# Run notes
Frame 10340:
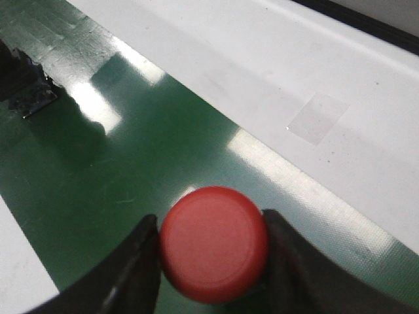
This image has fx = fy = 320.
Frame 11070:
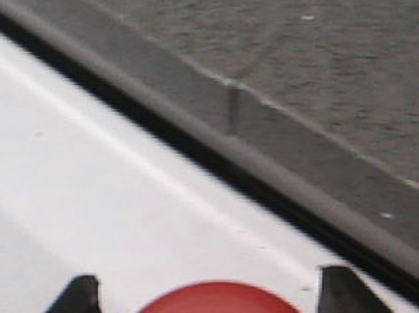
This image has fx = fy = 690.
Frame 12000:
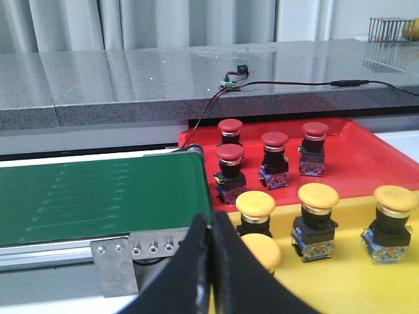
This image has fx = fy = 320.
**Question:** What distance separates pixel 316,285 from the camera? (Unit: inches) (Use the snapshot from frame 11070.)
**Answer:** 14.3 in

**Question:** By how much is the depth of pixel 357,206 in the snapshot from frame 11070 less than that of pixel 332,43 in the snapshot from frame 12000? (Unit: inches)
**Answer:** 30.5 in

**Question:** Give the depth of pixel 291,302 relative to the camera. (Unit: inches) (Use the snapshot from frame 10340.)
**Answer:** 3.2 in

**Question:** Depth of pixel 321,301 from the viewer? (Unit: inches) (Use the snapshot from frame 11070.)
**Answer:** 4.3 in

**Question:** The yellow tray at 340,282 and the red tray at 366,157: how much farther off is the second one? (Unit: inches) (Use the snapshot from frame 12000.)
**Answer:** 8.8 in

